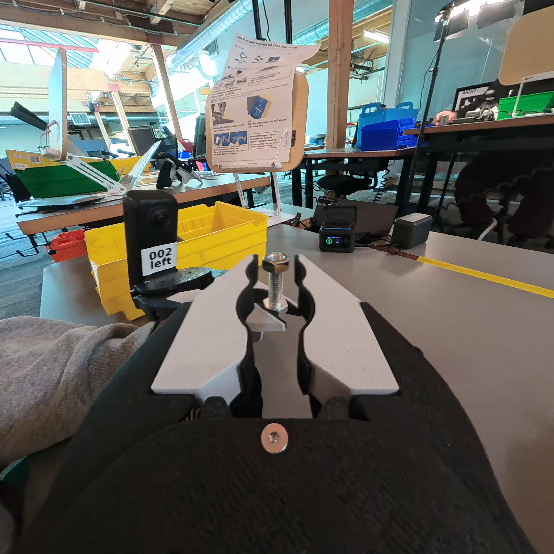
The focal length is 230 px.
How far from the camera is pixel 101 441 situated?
0.053 meters

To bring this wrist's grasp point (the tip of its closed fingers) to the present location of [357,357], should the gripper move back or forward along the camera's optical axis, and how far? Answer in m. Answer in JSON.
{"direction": "back", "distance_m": 0.081}

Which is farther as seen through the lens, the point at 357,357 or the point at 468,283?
the point at 468,283

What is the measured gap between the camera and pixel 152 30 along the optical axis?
15.299 ft

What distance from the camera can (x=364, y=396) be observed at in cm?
6.2

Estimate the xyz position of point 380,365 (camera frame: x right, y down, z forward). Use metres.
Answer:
(0.031, 0.026, 0.070)

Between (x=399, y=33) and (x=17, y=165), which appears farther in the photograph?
(x=399, y=33)

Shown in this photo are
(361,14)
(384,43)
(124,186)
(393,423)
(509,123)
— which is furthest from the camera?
(384,43)

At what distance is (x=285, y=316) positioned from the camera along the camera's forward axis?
1.130 ft

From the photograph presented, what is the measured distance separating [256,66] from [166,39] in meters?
6.449

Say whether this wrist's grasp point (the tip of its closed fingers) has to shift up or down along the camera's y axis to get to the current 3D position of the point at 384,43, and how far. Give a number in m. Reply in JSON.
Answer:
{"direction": "up", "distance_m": 4.429}

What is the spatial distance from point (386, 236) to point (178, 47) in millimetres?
6748

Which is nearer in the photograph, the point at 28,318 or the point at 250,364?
the point at 250,364

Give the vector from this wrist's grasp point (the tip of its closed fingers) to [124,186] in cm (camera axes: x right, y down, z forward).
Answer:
(-51.6, -29.2, 63.2)

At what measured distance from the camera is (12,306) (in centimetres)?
169.9

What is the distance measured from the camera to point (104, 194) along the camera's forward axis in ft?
2.484

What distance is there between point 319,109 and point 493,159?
11.965 ft

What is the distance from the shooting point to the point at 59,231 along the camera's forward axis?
3203 mm

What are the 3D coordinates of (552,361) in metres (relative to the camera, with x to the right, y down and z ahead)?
(0.292, 0.090, 0.246)

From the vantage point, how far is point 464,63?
2.639 metres

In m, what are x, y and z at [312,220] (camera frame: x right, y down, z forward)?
(0.117, -0.183, 0.757)

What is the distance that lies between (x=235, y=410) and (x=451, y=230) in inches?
101.25

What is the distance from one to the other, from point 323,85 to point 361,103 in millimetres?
1486

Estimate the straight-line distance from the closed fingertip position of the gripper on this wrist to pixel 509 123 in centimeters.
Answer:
162.1

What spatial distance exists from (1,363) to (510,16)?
2083mm

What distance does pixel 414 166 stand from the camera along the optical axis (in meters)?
1.438

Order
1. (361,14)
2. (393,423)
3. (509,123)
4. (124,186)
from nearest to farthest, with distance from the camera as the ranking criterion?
(393,423) < (124,186) < (509,123) < (361,14)
